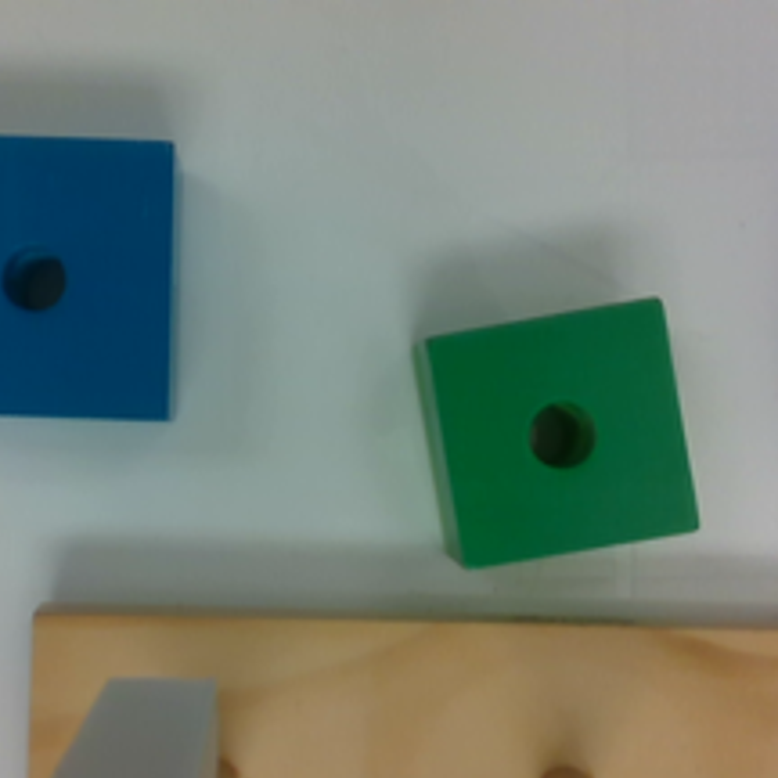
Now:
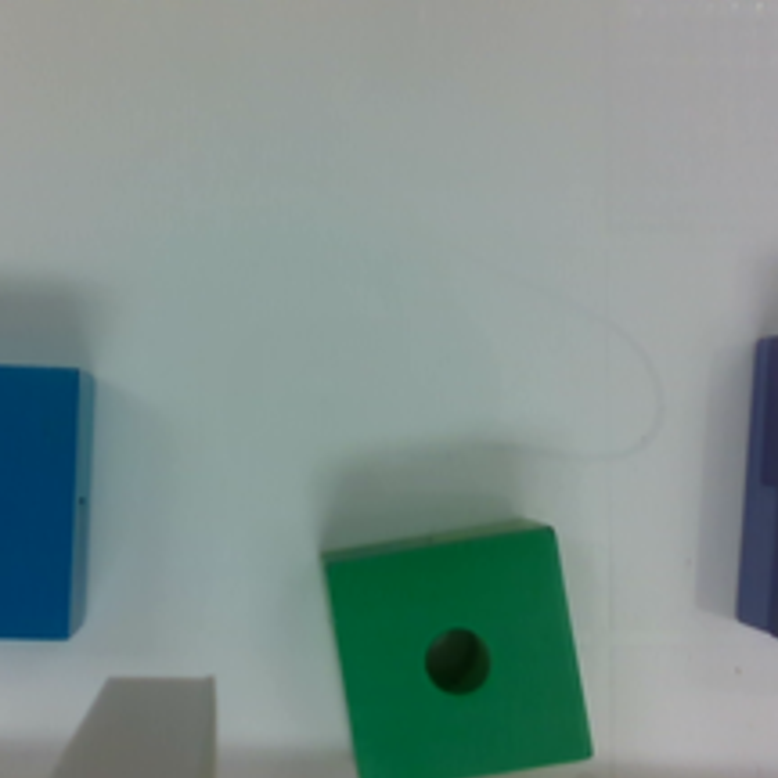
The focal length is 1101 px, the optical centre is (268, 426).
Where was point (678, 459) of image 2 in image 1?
[777, 243]
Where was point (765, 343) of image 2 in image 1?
out of view
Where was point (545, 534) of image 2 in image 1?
[654, 305]
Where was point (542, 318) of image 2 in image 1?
[640, 100]
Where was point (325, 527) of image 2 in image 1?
[415, 317]
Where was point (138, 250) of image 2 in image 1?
[225, 33]
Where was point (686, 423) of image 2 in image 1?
out of view
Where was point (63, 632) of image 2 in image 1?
[162, 412]
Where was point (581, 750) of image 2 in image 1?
[689, 523]
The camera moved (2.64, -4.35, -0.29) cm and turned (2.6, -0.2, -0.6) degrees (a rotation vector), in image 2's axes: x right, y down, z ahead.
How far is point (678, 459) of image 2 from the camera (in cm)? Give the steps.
In image 1: (777, 243)
Lens distortion: small
Corrected for the turn = (777, 243) rotated by (-2.6, 0.2, 0.6) degrees = (780, 299)
Parallax in y = 299 − 459 = -160 px
Pixels from centre = 299 − 426 = -127 px
Depth = (focal length × move down − pixels from centre × move ahead) / parallax = (1101 × (-4.35) − (-127) × (-0.29)) / (-160) = (-4789.35 − 36.83) / (-160) = -4826.18 / (-160) = 30.2 cm
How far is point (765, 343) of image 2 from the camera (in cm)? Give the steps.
In image 1: out of view, so can't triangulate
Estimated depth ≈ 30.4 cm
